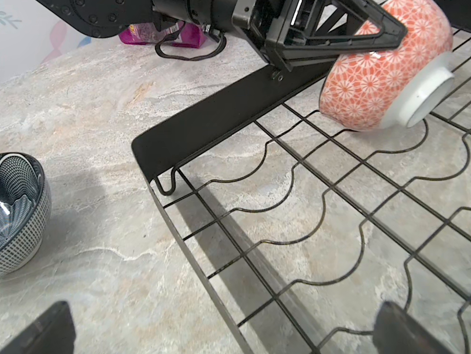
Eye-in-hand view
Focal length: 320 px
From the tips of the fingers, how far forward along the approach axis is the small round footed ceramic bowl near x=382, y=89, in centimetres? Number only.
15.7

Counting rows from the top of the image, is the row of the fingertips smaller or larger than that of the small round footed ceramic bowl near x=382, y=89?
larger

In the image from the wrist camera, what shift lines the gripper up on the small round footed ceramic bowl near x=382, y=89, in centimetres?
10.9 to the right, 1.5 up

